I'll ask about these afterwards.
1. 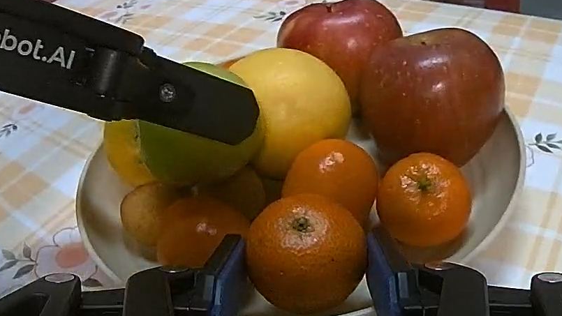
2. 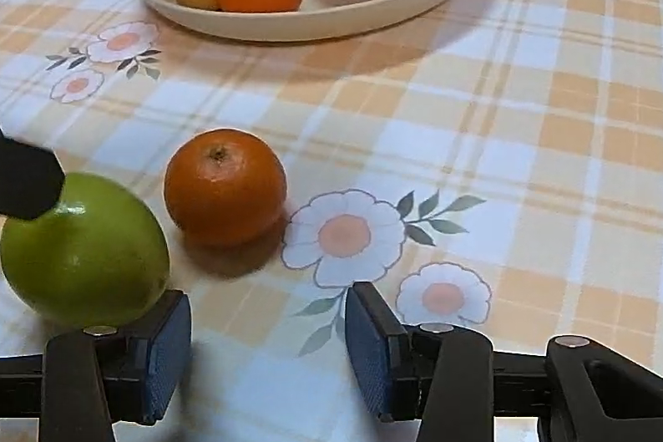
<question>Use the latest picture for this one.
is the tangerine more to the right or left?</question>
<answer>Left</answer>
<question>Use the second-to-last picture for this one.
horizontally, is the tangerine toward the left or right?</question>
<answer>Right</answer>
